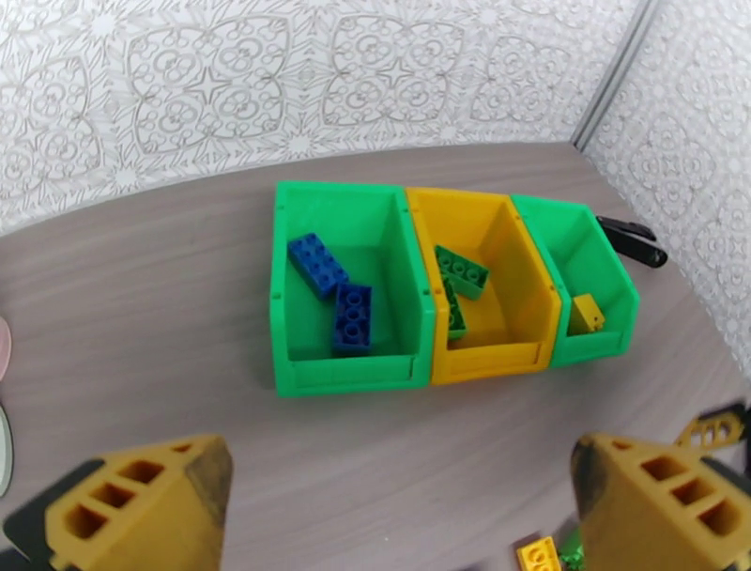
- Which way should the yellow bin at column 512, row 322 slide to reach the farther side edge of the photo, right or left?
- left
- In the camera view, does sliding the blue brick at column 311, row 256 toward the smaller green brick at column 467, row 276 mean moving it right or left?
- right
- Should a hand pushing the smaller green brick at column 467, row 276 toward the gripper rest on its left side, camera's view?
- no
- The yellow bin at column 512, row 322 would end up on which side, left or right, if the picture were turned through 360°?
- right
